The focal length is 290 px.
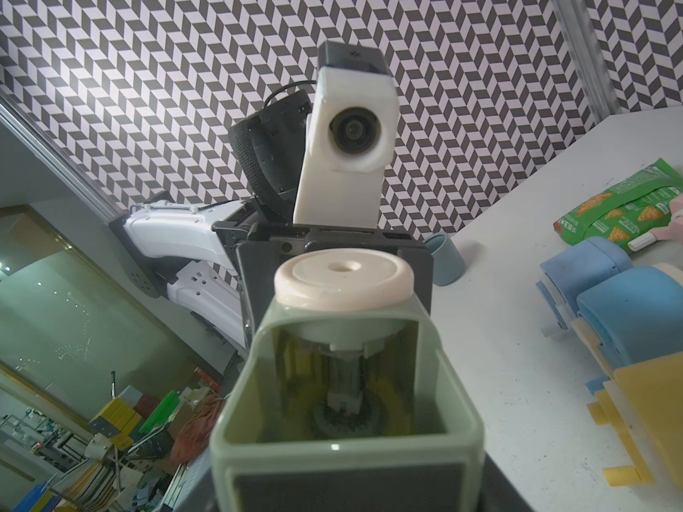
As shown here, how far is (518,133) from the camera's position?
2.211ft

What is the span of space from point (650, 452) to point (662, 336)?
8.4 cm

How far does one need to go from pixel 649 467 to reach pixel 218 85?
2.381 feet

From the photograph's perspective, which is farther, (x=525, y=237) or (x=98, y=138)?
(x=98, y=138)

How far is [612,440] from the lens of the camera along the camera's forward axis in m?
0.241

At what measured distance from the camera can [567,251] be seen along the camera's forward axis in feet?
1.029

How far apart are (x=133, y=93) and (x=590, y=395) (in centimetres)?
81.3

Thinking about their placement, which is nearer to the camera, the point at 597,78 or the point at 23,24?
the point at 23,24

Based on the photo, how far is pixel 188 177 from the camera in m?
0.614

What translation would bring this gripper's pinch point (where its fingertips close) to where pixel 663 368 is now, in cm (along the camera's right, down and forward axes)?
(21.1, 1.6, 10.5)

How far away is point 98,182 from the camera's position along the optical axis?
601mm

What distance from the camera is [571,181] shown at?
546mm

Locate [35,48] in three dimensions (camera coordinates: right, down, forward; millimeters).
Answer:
(-567, -357, 506)

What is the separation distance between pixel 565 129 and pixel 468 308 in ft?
1.694

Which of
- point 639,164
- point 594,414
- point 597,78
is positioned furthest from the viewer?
point 597,78

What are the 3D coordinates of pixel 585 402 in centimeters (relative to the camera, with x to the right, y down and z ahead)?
(22.3, 12.6, 27.2)

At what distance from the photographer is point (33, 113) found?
0.542 m

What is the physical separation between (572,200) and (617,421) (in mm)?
408

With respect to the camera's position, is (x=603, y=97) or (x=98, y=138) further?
(x=603, y=97)

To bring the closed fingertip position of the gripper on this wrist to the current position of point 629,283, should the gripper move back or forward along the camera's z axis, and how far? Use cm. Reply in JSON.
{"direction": "forward", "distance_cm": 15.5}

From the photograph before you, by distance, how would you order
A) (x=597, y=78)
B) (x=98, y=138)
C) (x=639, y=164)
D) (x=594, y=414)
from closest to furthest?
(x=594, y=414) → (x=639, y=164) → (x=98, y=138) → (x=597, y=78)

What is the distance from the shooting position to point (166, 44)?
527 millimetres

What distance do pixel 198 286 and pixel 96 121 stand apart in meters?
0.447

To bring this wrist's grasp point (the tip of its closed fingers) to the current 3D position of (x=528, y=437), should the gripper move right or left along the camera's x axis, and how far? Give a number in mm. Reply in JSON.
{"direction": "right", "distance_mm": 175}

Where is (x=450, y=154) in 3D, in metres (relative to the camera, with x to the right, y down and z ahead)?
(0.247, -0.216, 0.674)

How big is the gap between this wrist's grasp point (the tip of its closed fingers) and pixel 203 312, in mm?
367

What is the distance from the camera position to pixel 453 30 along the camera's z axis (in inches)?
23.22
